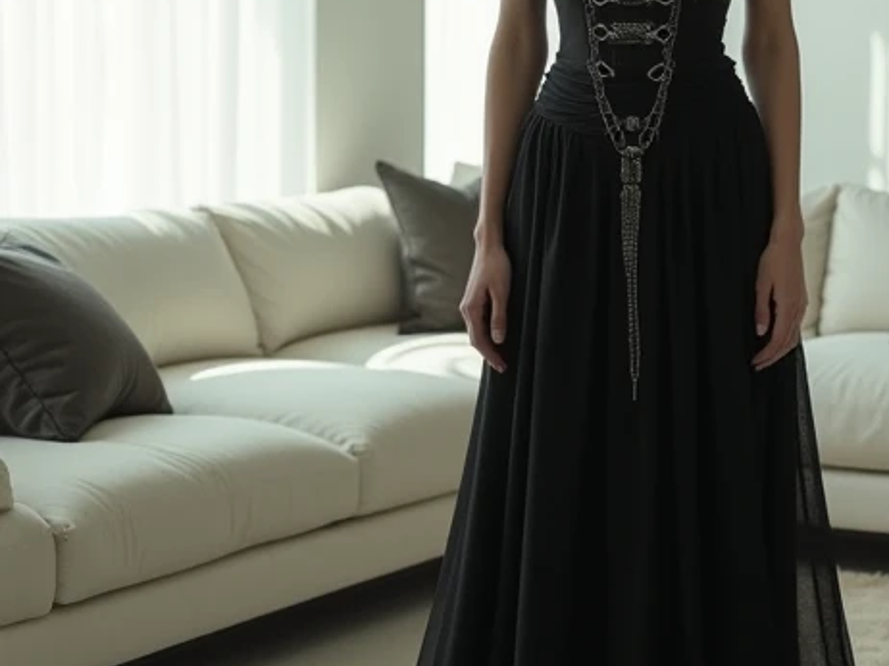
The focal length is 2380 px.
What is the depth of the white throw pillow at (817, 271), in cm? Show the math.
Opposite edges: (817, 190), (817, 333)
True span ≈ 35.9 cm
Apparent span = 333 − 190 = 143 px
Distance from the camera = focal length × true span / apparent span = 2380 × 35.9 / 143 = 597.5 cm
